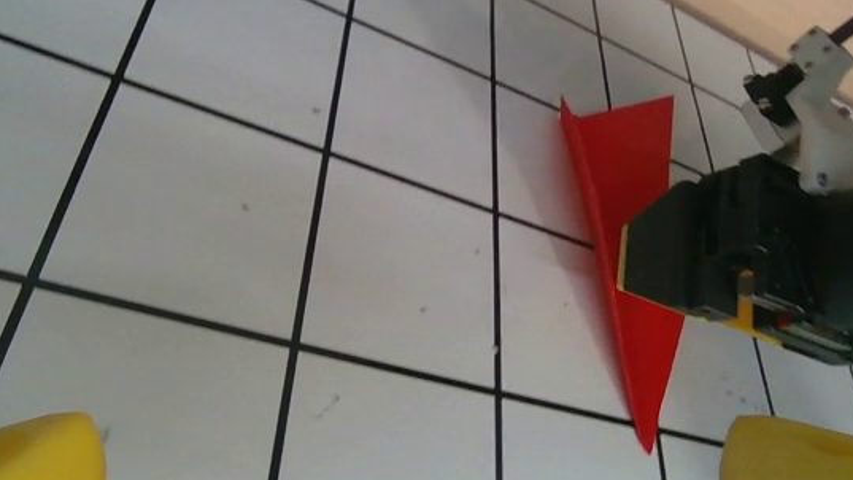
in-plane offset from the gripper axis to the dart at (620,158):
right 5.4in / down 2.8in
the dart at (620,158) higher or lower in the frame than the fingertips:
higher
